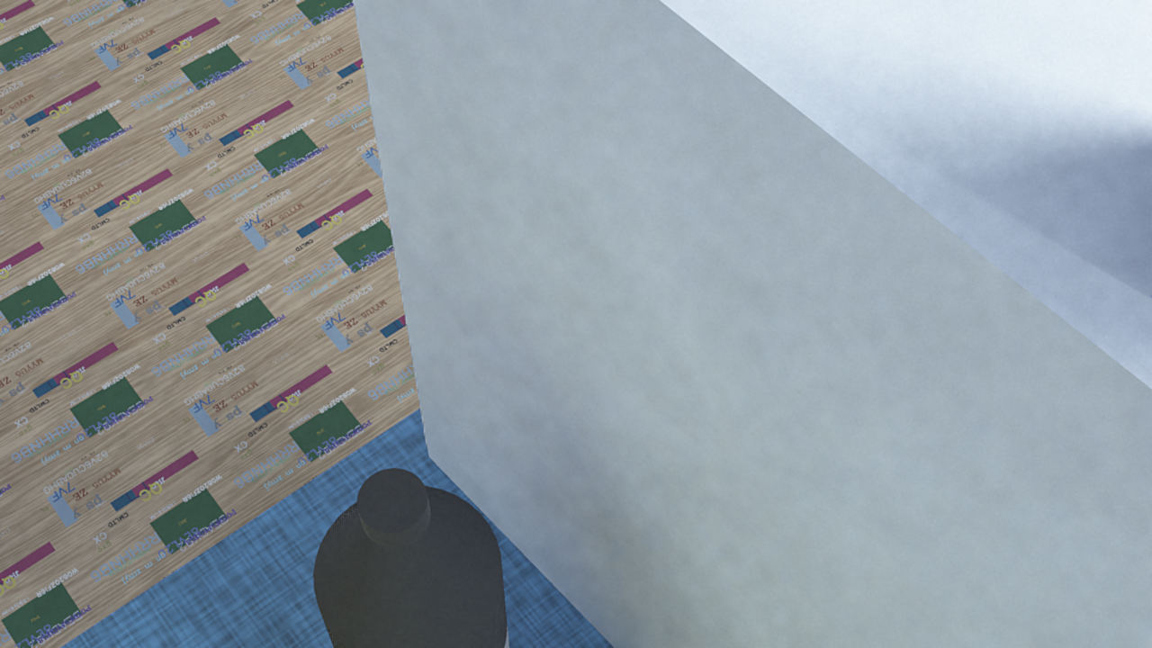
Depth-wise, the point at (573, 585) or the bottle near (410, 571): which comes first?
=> bottle near (410, 571)
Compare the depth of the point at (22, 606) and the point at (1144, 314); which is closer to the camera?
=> point at (1144, 314)
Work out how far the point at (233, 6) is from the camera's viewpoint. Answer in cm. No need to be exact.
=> 220
